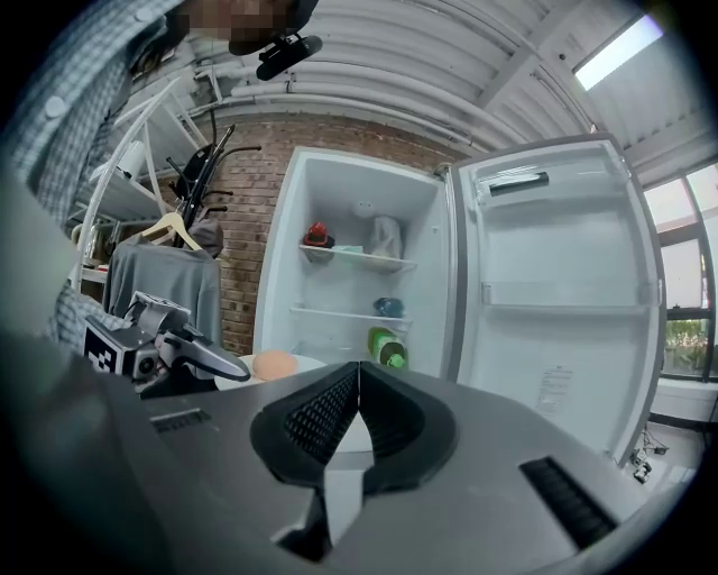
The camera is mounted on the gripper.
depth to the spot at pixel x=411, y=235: 65.4 cm
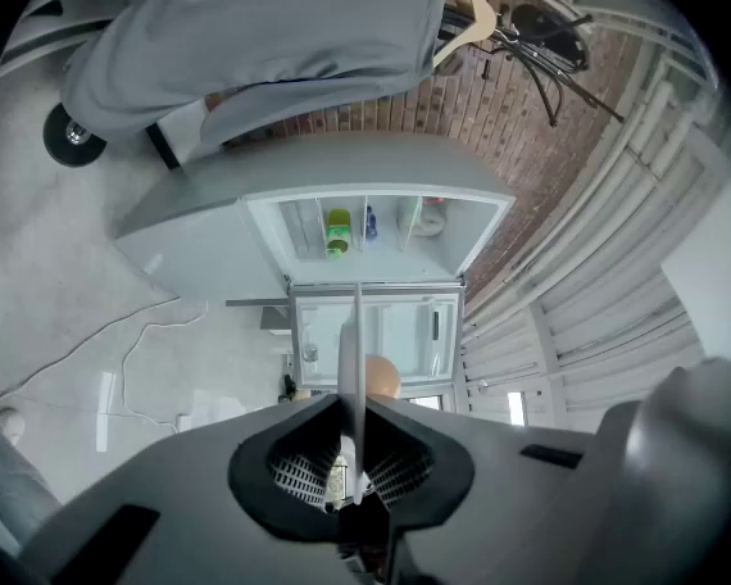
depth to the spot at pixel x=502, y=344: 220.8 cm
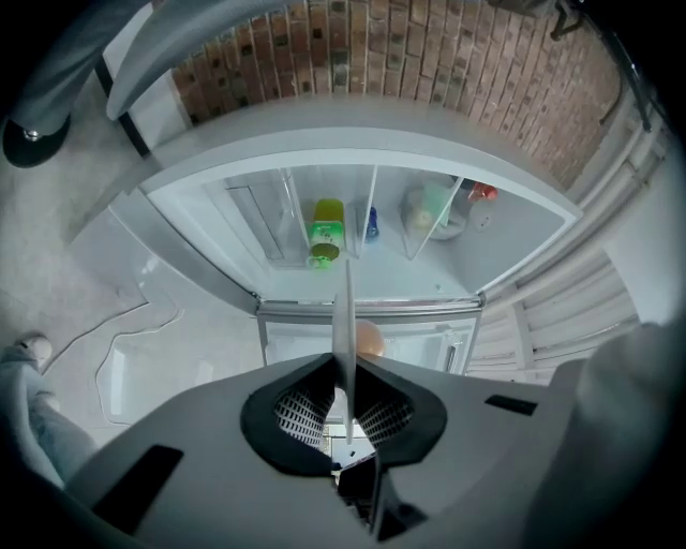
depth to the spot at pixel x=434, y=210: 40.9 cm
